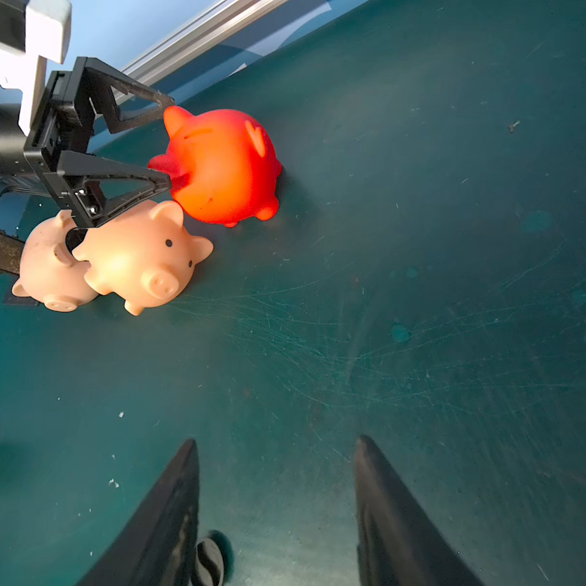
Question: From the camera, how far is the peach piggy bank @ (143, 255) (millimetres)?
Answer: It's about 324 mm away.

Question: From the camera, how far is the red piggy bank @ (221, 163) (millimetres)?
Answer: It's about 309 mm away.

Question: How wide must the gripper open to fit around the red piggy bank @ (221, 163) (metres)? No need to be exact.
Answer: That'd be about 0.13 m.

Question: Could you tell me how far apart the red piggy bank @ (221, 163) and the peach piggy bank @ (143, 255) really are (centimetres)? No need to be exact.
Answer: Just about 11 cm.

